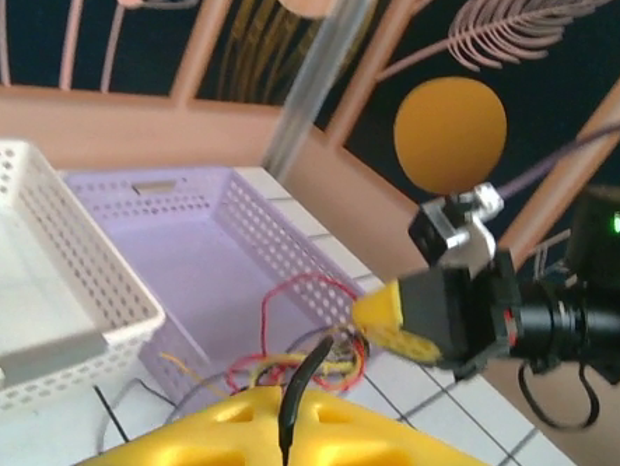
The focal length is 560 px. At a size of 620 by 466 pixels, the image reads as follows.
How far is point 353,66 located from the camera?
0.930m

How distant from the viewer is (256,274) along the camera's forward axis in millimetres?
722

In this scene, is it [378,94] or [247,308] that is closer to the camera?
[247,308]

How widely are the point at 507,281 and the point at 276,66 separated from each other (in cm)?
63.9

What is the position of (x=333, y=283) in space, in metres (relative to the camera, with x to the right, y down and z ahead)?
(0.027, 0.060, 0.664)

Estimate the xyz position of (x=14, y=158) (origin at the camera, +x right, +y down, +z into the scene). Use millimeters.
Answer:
(-324, -81, 582)

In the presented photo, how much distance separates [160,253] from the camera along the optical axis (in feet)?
2.186

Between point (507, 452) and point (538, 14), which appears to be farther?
point (538, 14)

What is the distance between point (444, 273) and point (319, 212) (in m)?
0.620

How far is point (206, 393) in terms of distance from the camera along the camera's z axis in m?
0.467

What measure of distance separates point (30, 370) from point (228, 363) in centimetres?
23.2

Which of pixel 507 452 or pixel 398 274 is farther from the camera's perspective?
pixel 398 274

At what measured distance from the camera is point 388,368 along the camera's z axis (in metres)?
0.694

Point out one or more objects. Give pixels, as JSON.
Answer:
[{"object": "black cable", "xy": [305, 368]}]

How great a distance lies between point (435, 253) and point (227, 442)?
385 mm

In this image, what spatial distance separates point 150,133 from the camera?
80.4 centimetres

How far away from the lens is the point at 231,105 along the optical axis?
88.7cm

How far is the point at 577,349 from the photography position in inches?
15.36
